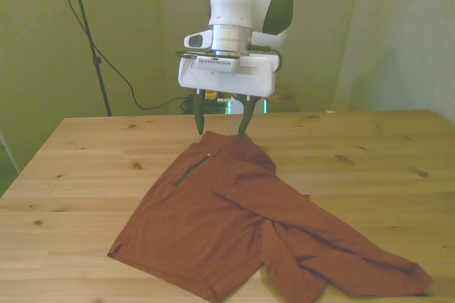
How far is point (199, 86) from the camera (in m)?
0.64
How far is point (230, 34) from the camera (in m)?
0.57
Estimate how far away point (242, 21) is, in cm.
57.1
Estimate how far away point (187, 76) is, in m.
0.65
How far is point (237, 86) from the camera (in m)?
0.61
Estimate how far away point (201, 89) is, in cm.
64.9
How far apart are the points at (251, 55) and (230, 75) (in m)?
0.05
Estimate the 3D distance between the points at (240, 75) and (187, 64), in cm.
11.6
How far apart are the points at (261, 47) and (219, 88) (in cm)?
11.1
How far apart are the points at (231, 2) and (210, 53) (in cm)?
10.2
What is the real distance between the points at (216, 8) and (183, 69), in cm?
13.7
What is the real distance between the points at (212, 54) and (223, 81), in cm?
5.7
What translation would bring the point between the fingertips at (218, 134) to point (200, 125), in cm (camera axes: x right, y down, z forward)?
-3.9, -2.0, 0.1
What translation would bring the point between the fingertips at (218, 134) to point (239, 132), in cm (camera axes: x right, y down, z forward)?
4.0, -0.5, -3.1
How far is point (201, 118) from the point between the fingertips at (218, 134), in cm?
5.2
